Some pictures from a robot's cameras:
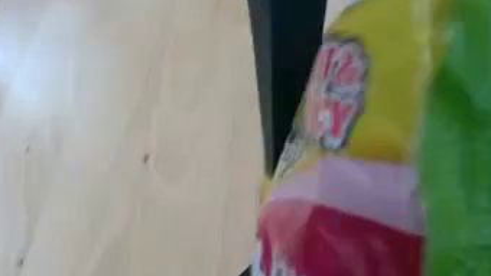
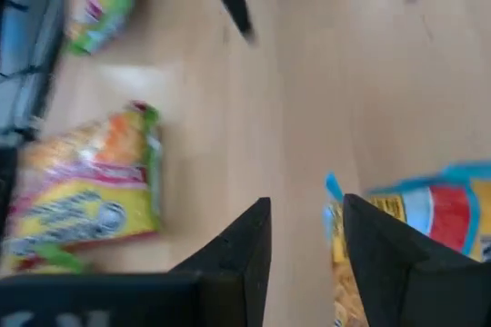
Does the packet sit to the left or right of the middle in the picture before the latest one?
Right
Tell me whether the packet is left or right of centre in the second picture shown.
Left
